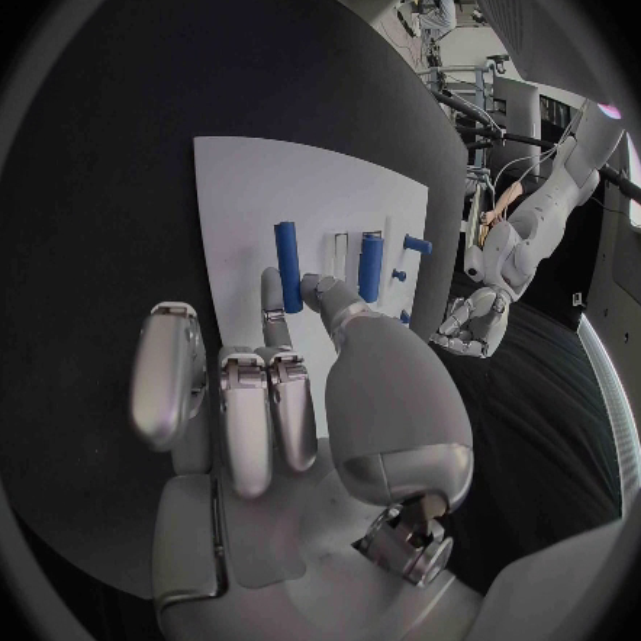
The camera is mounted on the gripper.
If I drew a straight line from pixel (431, 324) to pixel (166, 161), how long would it be (inches)? 27.3 in
How far back from the lens is pixel (431, 324) (inches)? 23.3 in
the camera and pixel (331, 240) less than 6 in apart? Yes or no? No
Pixel (322, 244) vs pixel (203, 226): how much deeper into the scene is the first (inches)? 3.0 in
Pixel (357, 170) to pixel (203, 226), how far (inches)? 6.4 in
